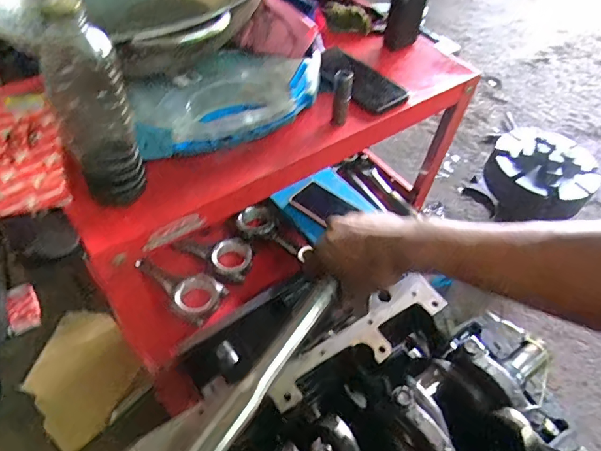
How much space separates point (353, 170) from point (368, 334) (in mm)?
582

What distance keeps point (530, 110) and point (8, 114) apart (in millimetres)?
2096

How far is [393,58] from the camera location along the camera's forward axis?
76.9cm

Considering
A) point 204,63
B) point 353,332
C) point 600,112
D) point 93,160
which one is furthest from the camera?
point 600,112

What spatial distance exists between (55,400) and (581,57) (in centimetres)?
265.9

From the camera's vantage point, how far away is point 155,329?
2.263 feet

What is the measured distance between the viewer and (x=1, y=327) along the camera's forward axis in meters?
1.080

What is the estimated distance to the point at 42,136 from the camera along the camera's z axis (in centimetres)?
49.2

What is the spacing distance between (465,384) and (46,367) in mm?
916

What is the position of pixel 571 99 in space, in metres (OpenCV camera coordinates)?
(1.275, -0.594, 2.099)

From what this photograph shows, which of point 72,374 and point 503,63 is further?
point 503,63

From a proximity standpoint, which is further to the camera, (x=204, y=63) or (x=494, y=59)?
(x=494, y=59)

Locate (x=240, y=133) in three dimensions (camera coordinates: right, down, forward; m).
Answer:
(-0.073, -0.111, 0.538)

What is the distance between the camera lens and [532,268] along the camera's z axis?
339 mm

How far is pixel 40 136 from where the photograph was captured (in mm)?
490

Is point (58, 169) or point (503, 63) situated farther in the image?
point (503, 63)

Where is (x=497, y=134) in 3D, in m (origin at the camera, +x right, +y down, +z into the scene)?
(0.841, -0.389, 1.909)

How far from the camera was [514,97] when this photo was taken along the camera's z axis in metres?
2.050

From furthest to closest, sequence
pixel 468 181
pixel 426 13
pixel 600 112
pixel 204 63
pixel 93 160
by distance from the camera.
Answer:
pixel 426 13 > pixel 600 112 > pixel 468 181 > pixel 204 63 > pixel 93 160

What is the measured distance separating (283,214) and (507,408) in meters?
0.534

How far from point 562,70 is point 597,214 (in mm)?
1008

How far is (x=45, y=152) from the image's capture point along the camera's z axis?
19.02 inches

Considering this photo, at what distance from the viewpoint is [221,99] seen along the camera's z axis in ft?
1.859
